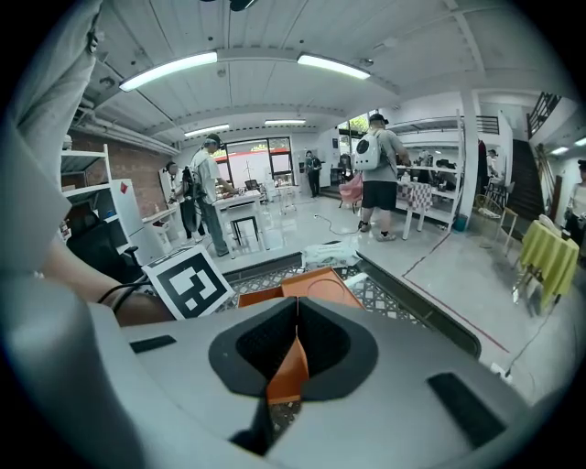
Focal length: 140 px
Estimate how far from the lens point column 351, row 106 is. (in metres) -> approx. 3.011 m
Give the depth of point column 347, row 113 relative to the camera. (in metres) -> approx. 3.318 m
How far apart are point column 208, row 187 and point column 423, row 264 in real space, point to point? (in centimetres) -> approx. 271.0 cm
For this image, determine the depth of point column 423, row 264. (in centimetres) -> approx. 119.7 cm
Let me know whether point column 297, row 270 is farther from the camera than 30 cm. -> yes
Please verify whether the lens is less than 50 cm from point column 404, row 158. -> no
